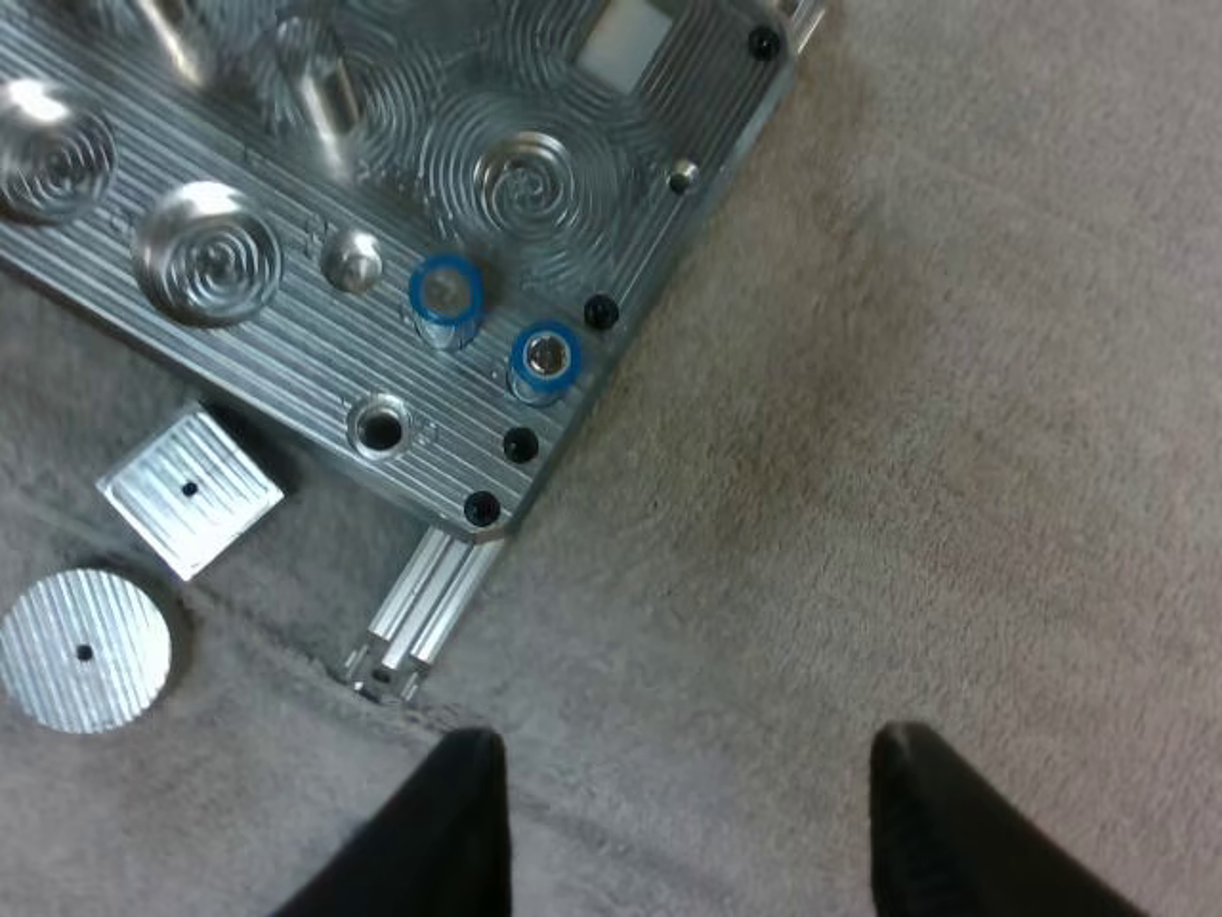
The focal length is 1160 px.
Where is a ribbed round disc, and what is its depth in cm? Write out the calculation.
Position in the image: (83, 639)
Edges: (85, 570), (85, 732)
Size in pixels = 732 - 570 = 162 px
Real size: about 4.9 cm
Distance from the camera = focal length * real size / size in pixels = 1160 * 4.9 / 162 = 35.1 cm
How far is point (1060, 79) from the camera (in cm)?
42.9
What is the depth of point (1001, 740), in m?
0.424
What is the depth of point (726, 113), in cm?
35.1
